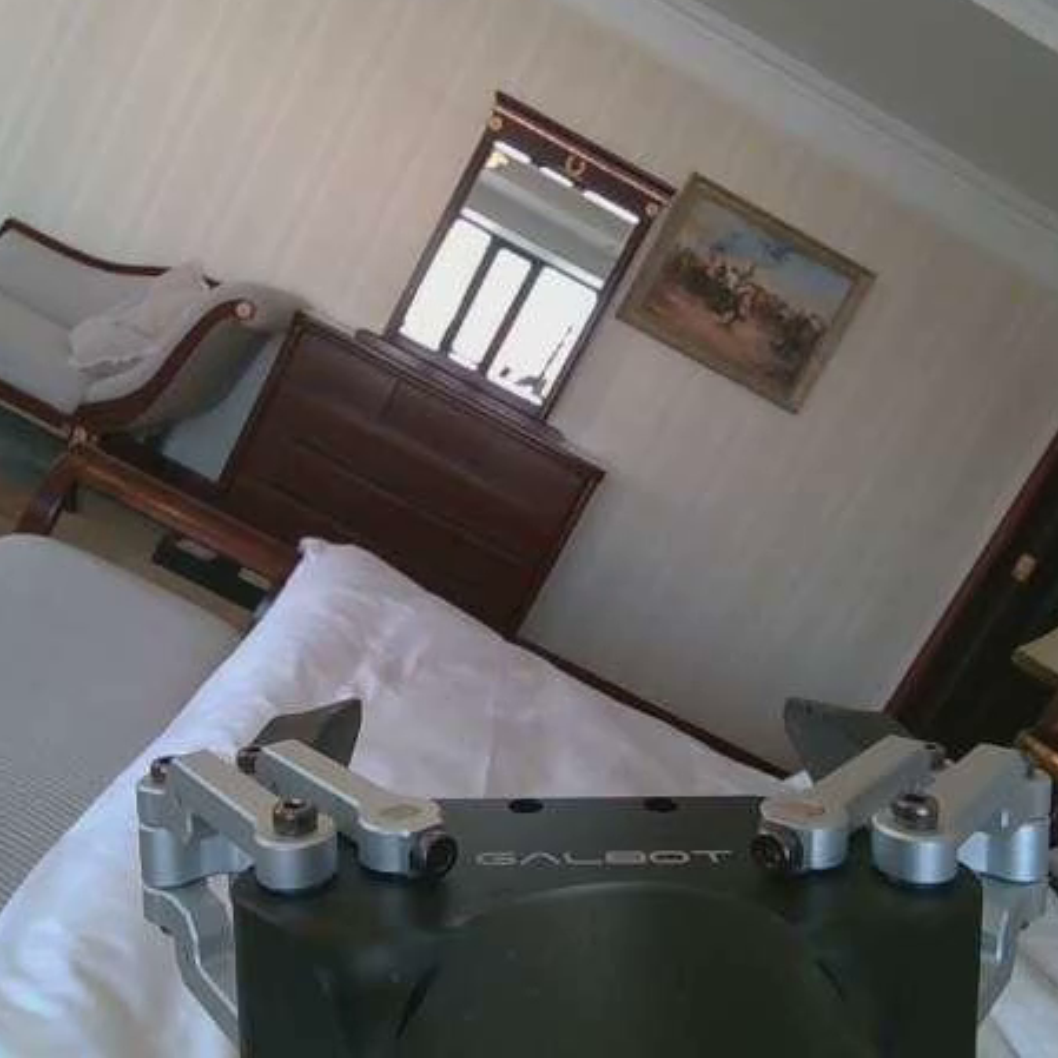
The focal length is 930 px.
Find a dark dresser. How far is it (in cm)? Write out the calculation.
Position in the image: (401, 460)
Edges: (254, 403), (559, 551)
Size in the image = sqrt((559 - 254)^2 + (551 - 403)^2) = 339 px
True size: about 113.2 cm
Distance = focal length * true size / size in the image = 930 * 113.2 / 339 = 310.5 cm
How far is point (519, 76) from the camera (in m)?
3.360
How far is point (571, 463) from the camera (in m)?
3.107
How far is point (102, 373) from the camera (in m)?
2.870
